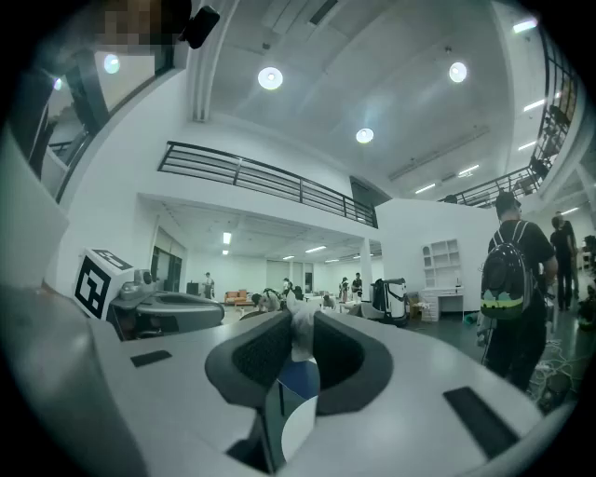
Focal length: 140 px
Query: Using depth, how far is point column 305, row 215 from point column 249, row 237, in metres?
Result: 2.708 m
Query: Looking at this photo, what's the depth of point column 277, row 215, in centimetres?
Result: 325.7 cm
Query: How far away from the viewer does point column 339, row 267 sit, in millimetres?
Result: 9818 mm
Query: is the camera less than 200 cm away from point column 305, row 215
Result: nope
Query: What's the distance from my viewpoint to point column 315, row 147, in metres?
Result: 4.798 m
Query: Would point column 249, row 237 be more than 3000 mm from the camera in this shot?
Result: yep
